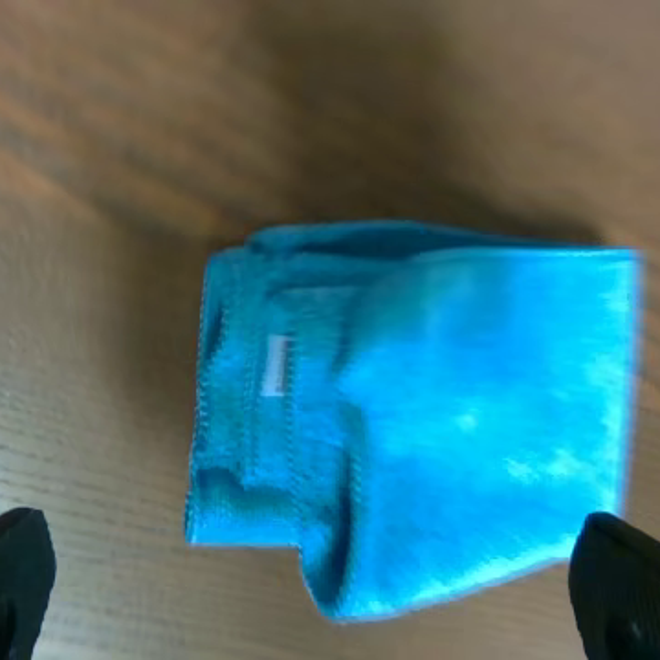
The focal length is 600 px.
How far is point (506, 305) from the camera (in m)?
0.197
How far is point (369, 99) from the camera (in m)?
0.223
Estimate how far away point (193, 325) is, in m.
0.202
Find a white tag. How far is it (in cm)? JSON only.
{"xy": [275, 341], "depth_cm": 17.9}
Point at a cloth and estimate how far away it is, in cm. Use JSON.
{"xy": [418, 347], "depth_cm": 18.5}
